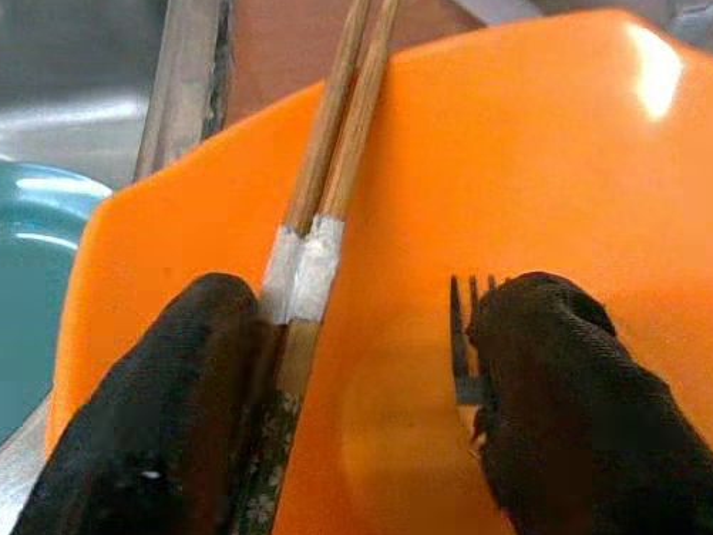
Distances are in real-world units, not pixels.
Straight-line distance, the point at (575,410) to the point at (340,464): 10.6cm.
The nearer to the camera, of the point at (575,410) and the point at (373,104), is the point at (575,410).
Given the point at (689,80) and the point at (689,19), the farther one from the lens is the point at (689,19).
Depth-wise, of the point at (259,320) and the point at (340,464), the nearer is the point at (259,320).
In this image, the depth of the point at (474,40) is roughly 15.6cm.
